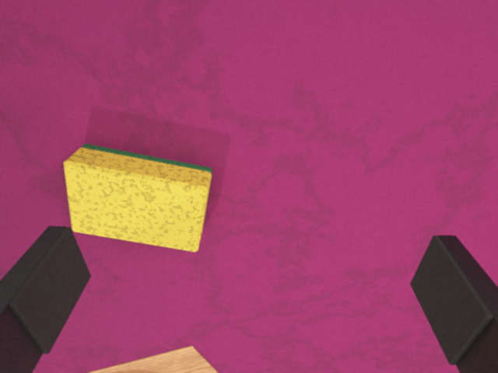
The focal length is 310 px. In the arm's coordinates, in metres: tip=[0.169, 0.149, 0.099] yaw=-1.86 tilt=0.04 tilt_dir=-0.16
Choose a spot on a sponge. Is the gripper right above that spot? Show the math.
Sponge: pixel (137, 196)
Spot straight below the gripper: (254, 109)
Offset right in the picture ≈ -0.082 m
Offset up in the picture ≈ -0.056 m
Picture right, in the arm's axes = (cos(yaw), sin(yaw)) = (cos(-1.86), sin(-1.86)) = (-0.285, -0.958)
Picture up, in the arm's axes = (-sin(yaw), cos(yaw)) = (0.958, -0.285)
Move = offset right × picture right + offset up × picture up = -0.082 × (-0.285, -0.958) + (-0.056) × (0.958, -0.285) = (-0.030, 0.095) m
Target = tip + move = (0.169, 0.149) + (-0.030, 0.095) = (0.139, 0.244) m
Length of the move = √((-0.030)² + 0.095²) = 0.100 m
Lined up (within 0.02 m)? 0.100 ≥ 0.02, so no
